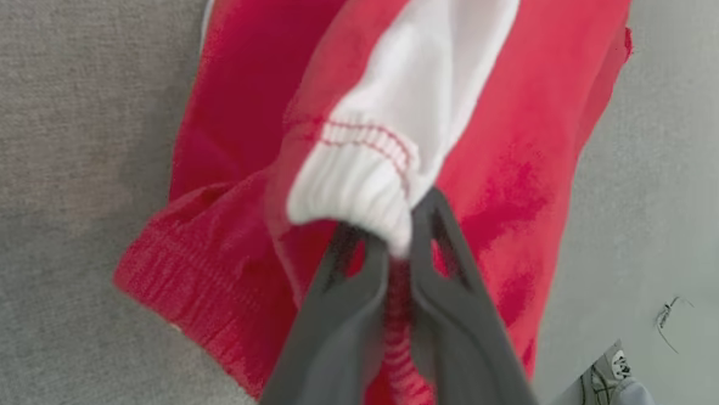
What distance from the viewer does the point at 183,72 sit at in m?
0.185

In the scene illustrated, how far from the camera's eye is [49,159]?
0.162 m

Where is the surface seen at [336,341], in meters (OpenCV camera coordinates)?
(-0.003, 0.017, 0.076)

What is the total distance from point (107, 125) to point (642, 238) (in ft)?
1.407

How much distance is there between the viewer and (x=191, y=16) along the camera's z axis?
185mm

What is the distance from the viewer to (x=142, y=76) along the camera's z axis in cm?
17.6

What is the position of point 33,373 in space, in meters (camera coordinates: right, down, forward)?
(-0.089, 0.047, 0.166)

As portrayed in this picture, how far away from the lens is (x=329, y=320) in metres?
0.079

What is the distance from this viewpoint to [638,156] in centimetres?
44.3

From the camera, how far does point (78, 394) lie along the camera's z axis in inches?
6.91

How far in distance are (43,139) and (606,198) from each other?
0.356 m

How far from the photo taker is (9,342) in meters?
0.161

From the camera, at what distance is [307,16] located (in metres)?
0.210

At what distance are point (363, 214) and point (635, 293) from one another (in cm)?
44.9

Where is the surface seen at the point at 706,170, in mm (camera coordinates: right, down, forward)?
(343, -31, 572)
